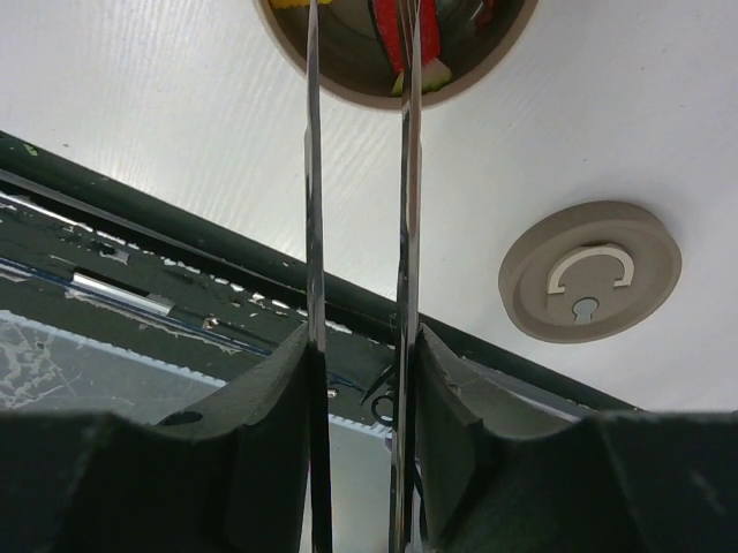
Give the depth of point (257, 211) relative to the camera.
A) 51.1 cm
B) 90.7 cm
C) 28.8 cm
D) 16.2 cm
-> C) 28.8 cm
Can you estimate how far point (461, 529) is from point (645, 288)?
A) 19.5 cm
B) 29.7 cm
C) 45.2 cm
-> B) 29.7 cm
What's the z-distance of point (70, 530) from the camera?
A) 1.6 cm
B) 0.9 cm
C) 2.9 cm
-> C) 2.9 cm
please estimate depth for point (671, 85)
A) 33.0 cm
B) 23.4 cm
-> B) 23.4 cm
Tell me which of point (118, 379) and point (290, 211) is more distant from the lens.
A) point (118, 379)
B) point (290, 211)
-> A) point (118, 379)
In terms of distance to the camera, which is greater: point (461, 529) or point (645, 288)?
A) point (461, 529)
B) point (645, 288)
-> B) point (645, 288)
